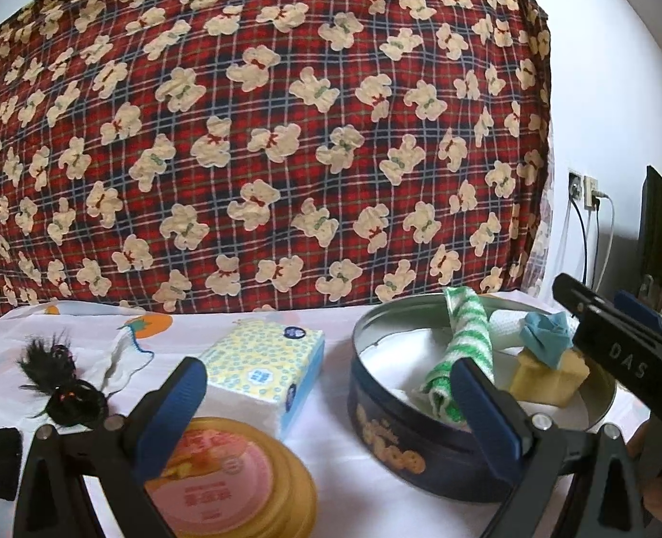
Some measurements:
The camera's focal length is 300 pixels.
**For this image, is pixel (417, 137) less than 89 centimetres away from the camera? Reply YES or NO.**
YES.

**Has pixel (424, 248) got more than 23 centimetres of space between it and the camera? Reply YES or NO.**
YES.

**Which lies at the greater depth: pixel (172, 364) or pixel (485, 297)?**
Pixel (485, 297).

**the camera and pixel (311, 115) more than 80 centimetres apart? Reply YES or NO.**
NO.

**How far is pixel (440, 144) from where the picture was taken? A rough figure will do. Spell it out.**
Forty-four centimetres.

**Depth of pixel (312, 27) from the viewer? A rough figure will do. Spell it out.**
Thirty-three centimetres.

